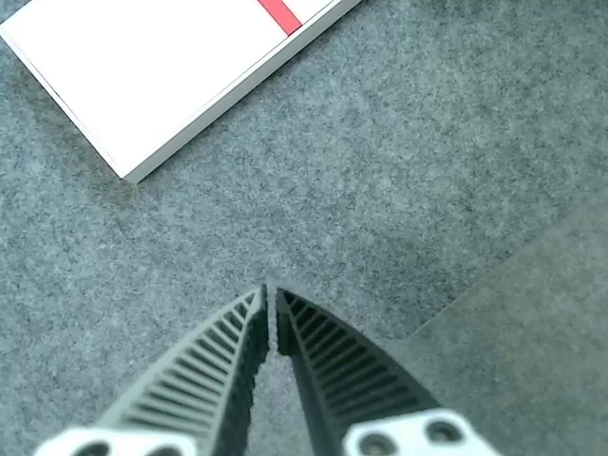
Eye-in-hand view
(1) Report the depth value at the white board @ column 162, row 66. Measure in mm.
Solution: 221
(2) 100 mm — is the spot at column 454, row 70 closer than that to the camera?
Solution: No
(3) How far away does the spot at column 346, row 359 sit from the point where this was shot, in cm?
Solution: 9.9
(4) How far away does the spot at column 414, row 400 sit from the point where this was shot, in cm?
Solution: 8.5
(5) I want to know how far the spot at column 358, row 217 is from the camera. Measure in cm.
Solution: 23.5
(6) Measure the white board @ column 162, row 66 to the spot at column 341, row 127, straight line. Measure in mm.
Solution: 98
